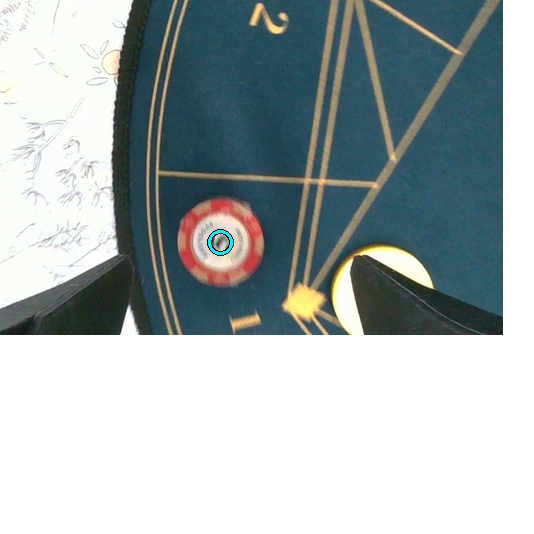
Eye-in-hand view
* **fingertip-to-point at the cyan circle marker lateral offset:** 1.1 centimeters left
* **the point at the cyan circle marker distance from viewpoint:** 17.8 centimeters
